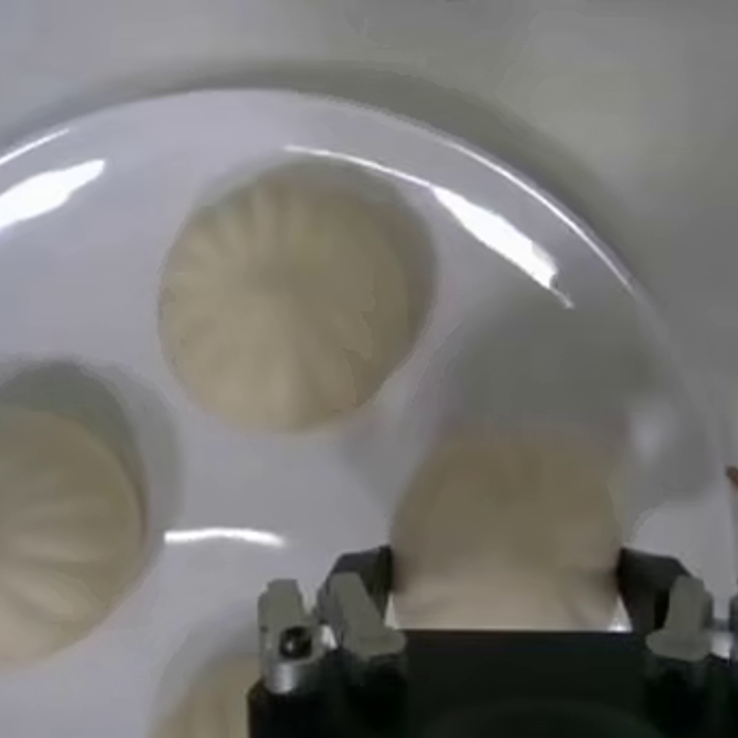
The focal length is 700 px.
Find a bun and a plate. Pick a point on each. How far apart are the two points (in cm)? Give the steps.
Bun: pixel (507, 535), depth ≈ 22.5 cm
Plate: pixel (58, 196), depth ≈ 22.8 cm
Offset across the image ≈ 18.3 cm
Depth offset = 22.8 − 22.5 = 0.3 cm
Straight-line distance = √(offset across the image² + depth offset²) = √(18.3² + 0.3²) = 18.3 cm
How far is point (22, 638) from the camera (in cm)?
22.4
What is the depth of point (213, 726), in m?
0.247
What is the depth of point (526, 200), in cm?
23.6
